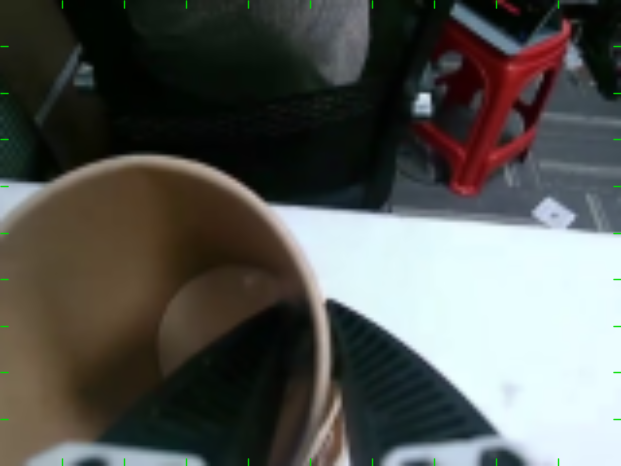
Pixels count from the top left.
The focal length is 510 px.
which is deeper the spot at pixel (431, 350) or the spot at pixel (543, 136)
the spot at pixel (543, 136)
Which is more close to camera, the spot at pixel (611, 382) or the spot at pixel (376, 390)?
the spot at pixel (376, 390)
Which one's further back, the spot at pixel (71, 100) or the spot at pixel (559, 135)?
the spot at pixel (559, 135)
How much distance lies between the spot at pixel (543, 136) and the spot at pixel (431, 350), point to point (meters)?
1.408 metres
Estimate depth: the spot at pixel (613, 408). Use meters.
0.358 metres
